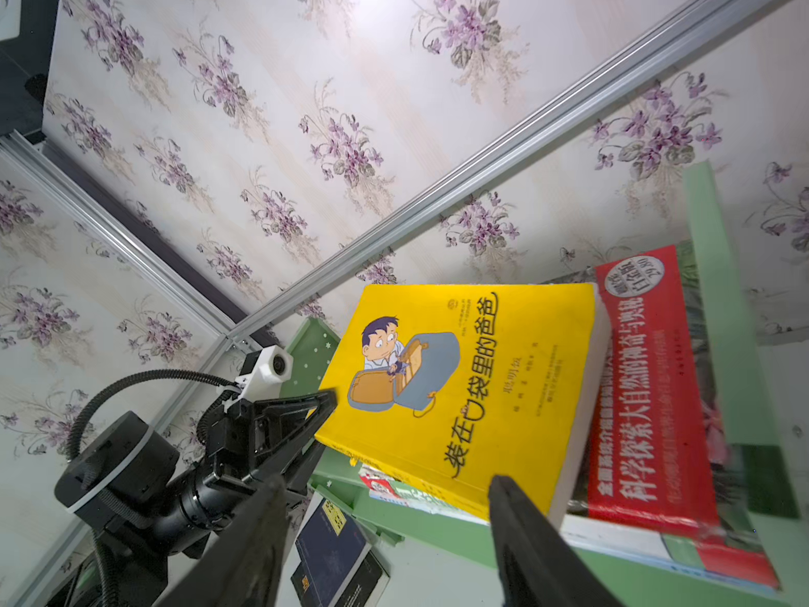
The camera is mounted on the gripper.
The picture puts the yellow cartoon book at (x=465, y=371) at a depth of 0.241 m.
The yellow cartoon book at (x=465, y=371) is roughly 0.146 m across.
